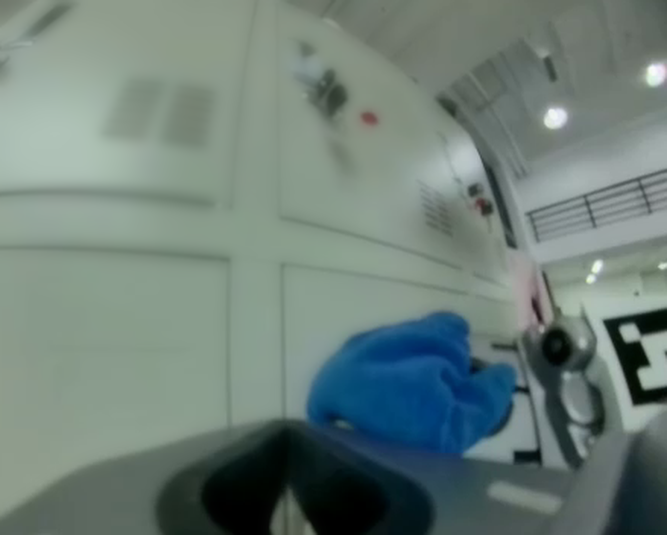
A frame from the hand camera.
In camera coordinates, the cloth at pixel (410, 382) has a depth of 7.0 cm.
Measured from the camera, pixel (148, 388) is 7.1 cm away.
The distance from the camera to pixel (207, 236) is 11.0 cm.
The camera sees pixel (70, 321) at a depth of 5.8 cm.
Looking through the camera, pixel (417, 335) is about 8.6 cm away.
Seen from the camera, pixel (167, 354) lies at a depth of 8.2 cm.
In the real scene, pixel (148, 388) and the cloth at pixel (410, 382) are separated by 10.9 cm, point to point.
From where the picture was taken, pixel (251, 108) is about 15.5 cm away.
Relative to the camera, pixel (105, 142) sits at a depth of 8.6 cm.
